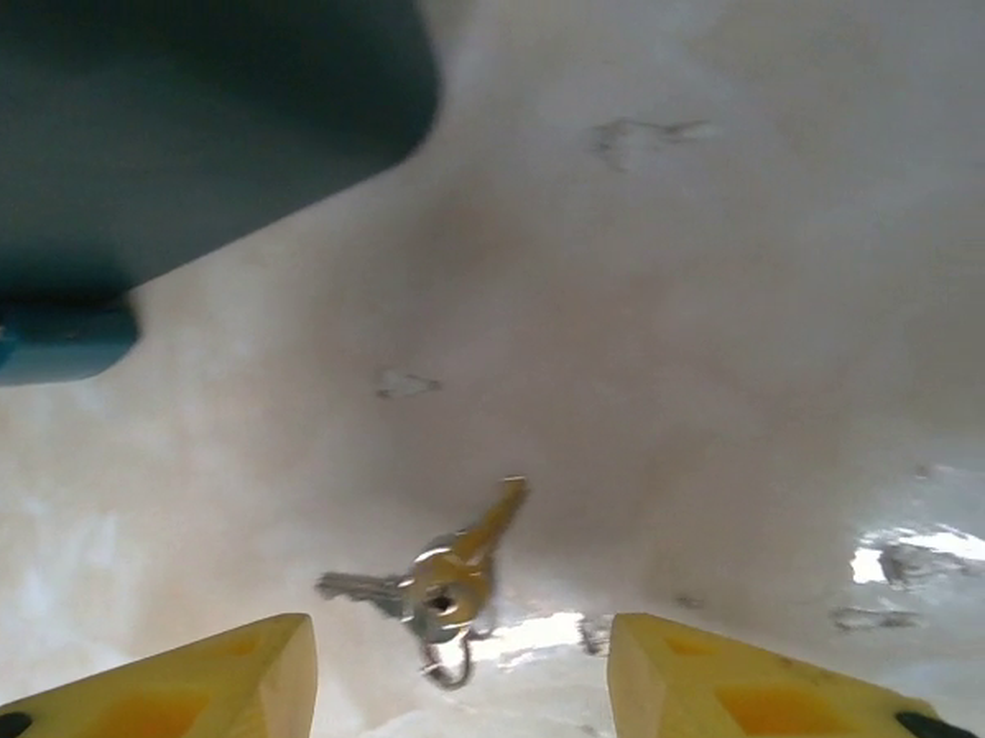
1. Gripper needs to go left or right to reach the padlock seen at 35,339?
left
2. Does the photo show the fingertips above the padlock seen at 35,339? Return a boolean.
False
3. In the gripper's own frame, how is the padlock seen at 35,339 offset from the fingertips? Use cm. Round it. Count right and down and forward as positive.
[-7, -4, 3]
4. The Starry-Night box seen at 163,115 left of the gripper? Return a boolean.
True
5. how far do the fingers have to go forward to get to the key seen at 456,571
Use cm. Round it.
2
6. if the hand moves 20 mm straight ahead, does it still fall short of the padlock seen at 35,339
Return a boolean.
True
